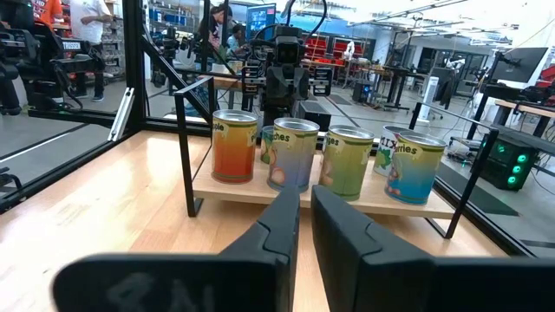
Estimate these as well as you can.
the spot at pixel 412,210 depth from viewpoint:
0.425 metres.
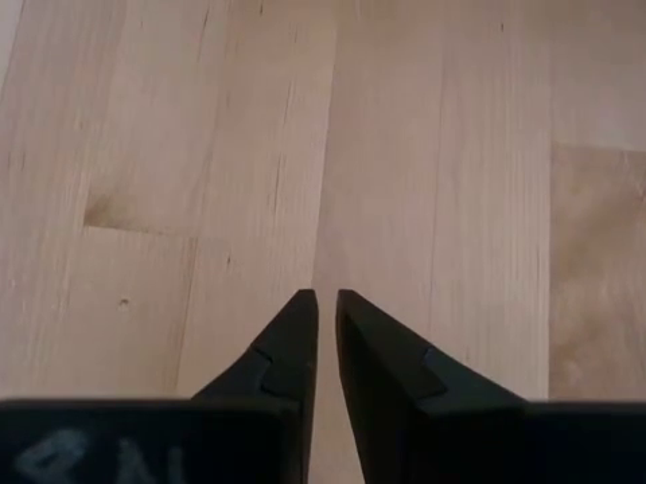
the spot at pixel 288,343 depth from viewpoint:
0.075 metres.
